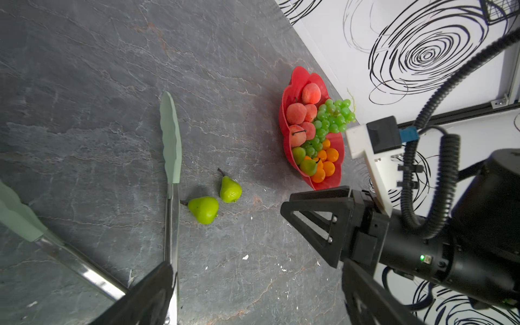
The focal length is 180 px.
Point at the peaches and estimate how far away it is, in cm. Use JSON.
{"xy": [295, 113], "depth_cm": 36.5}
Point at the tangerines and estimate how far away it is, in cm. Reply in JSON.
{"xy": [327, 168], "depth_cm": 41.2}
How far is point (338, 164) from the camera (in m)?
0.446
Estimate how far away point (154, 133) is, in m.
0.206
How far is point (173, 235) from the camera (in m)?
0.186
